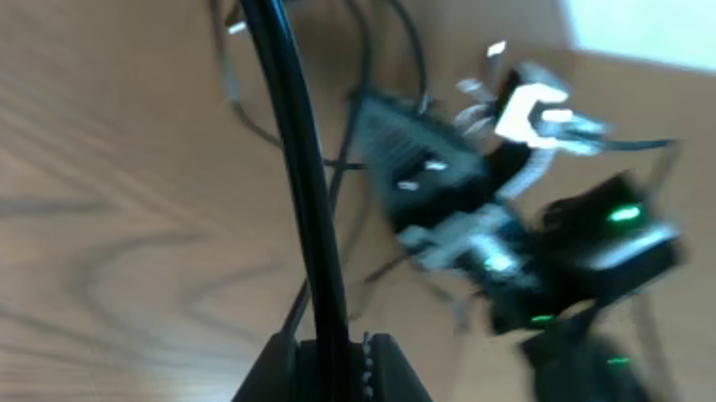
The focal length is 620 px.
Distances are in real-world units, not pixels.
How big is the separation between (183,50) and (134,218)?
10.6 cm

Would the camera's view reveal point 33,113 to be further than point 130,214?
No

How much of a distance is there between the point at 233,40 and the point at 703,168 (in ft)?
2.74

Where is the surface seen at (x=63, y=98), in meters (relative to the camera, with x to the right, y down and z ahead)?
(-0.151, -0.053, 0.307)

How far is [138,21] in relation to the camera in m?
0.33

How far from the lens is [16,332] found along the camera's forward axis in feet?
1.07

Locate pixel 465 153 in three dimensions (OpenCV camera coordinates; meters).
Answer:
(0.063, -0.029, 0.369)

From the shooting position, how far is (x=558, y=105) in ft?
1.21

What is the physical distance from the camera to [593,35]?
40.62 inches

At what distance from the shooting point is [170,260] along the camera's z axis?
40.9 cm

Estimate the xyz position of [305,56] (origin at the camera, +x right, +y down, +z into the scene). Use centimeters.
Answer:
(-4.0, -11.1, 46.5)

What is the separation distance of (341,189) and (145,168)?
229 millimetres

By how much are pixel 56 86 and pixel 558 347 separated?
317 mm

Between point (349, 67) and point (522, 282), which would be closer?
point (522, 282)

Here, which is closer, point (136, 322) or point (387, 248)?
point (136, 322)

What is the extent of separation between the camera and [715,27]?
89.4cm

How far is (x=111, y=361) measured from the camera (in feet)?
1.28

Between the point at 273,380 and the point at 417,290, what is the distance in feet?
2.42

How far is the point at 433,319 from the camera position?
2.903 feet

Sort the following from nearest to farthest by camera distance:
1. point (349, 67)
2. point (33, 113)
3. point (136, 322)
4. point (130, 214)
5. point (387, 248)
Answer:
point (33, 113), point (130, 214), point (136, 322), point (349, 67), point (387, 248)

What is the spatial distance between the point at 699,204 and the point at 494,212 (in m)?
0.71

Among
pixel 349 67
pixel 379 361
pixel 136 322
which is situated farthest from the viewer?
pixel 349 67

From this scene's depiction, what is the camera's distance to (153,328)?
41.4cm
